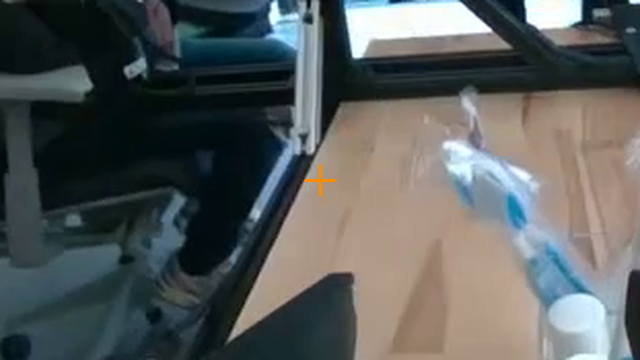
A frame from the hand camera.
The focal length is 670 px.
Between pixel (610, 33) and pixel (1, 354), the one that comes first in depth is pixel (610, 33).
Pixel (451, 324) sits 0.392 m from the camera.
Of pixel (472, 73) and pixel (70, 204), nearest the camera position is pixel (472, 73).
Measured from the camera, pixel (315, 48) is 0.642 m away.
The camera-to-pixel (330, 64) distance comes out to 0.676 m.
